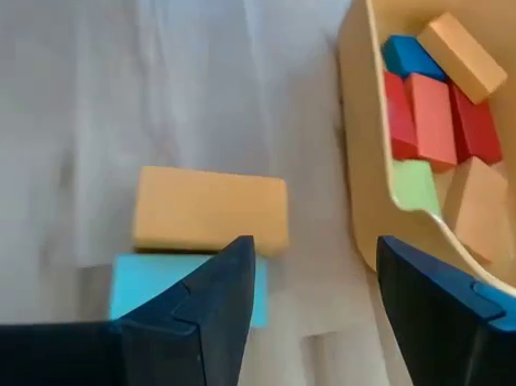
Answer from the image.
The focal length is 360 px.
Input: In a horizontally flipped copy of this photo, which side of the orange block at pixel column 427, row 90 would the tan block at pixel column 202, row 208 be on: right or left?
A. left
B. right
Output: B
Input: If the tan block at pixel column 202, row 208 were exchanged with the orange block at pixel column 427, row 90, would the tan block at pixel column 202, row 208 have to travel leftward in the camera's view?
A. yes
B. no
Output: B
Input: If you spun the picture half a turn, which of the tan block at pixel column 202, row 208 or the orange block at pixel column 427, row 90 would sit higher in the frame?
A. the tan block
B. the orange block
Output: A
